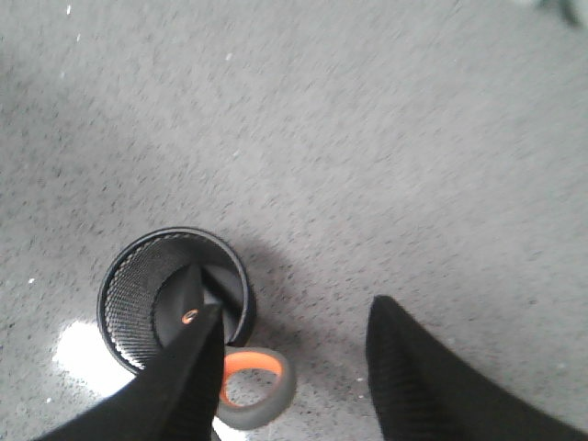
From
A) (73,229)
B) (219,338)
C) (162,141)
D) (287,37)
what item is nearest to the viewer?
(219,338)

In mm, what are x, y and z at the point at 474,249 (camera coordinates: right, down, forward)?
(147, 32, 375)

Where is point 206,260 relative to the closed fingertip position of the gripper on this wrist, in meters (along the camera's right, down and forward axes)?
(-0.072, 0.007, 0.235)

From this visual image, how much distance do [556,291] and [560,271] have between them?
1.8 centimetres

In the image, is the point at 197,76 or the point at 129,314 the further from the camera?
the point at 197,76

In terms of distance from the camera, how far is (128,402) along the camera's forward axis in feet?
0.24

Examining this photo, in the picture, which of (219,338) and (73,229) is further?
(73,229)

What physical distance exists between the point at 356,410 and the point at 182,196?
0.22 meters

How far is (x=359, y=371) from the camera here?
1.131ft

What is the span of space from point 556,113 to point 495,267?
160mm

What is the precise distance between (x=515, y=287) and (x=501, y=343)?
4.7cm

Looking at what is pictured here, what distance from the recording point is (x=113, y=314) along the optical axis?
10.77 inches

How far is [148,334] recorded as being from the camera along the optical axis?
32.3 cm

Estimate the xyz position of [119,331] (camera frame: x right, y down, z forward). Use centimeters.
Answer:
(-10.7, 7.3, 27.4)

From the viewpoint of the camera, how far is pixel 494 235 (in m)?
0.38

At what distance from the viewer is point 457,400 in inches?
2.73

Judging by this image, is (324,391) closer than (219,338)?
No

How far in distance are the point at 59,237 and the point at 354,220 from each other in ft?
0.80

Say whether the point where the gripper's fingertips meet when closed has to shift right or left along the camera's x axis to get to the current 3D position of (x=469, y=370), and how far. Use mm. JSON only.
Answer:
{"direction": "right", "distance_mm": 29}

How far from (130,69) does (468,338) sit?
1.226ft

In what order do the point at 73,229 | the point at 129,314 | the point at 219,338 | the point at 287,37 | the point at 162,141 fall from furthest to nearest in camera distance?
the point at 287,37 → the point at 162,141 → the point at 73,229 → the point at 129,314 → the point at 219,338

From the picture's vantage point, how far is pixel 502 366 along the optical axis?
1.141ft

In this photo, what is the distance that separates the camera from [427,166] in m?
0.40

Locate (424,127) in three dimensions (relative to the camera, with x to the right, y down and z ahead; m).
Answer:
(0.115, -0.076, 0.408)

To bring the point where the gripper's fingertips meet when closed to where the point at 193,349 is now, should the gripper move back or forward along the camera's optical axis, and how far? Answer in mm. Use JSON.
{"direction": "back", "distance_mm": 29}

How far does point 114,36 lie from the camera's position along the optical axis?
428 mm

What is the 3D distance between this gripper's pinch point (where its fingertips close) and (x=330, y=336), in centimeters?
24.5
